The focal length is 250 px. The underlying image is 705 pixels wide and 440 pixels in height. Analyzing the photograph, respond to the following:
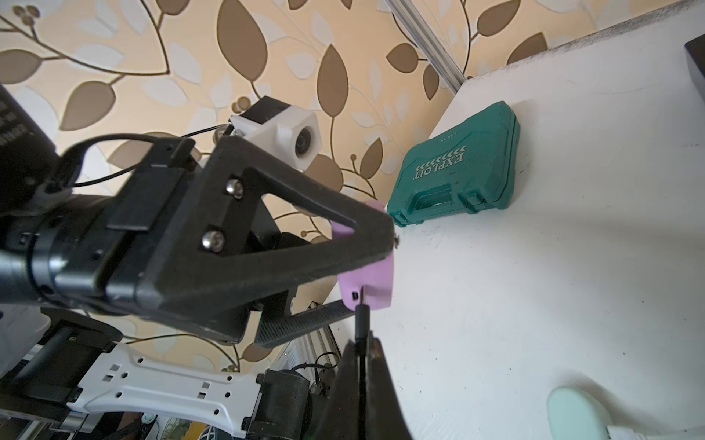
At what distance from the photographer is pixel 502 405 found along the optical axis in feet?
0.834

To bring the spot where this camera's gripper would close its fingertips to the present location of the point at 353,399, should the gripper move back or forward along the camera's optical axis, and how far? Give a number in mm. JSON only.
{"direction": "back", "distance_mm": 26}

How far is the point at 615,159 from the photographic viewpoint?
29.1 cm

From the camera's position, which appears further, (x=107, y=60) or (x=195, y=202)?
(x=107, y=60)

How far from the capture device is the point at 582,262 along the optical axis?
264 millimetres

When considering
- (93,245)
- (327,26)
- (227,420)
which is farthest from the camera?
(327,26)

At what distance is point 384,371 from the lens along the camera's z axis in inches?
3.09

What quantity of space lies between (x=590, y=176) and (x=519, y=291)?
159mm

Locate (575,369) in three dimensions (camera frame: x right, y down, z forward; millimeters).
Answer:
(199, 132, 226)

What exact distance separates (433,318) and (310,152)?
0.972ft

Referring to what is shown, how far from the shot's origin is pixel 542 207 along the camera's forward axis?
12.93 inches

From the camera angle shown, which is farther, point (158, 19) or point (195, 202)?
point (158, 19)

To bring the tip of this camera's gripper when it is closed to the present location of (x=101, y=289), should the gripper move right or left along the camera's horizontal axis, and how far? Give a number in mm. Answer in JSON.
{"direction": "left", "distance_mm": 89}

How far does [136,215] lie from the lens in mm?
95

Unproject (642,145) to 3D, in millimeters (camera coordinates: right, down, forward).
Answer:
(319, -73, 277)

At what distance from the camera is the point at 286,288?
0.315ft

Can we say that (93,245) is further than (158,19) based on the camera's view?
No

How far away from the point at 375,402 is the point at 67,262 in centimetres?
11.6

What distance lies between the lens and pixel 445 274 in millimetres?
395

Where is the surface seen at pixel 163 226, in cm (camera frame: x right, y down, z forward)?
(-7.3, 0.4, 9.2)

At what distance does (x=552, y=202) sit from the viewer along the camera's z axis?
0.323 meters

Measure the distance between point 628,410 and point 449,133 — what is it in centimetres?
43.6

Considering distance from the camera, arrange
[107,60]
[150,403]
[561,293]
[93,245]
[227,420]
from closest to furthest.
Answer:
[93,245] → [561,293] → [150,403] → [227,420] → [107,60]

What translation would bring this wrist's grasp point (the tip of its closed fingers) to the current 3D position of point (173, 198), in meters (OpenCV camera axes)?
(-0.075, -0.057, 0.003)

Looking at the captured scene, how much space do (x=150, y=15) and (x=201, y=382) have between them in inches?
23.82

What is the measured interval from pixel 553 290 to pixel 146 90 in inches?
28.91

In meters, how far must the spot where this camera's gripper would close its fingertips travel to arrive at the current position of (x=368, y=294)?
0.029
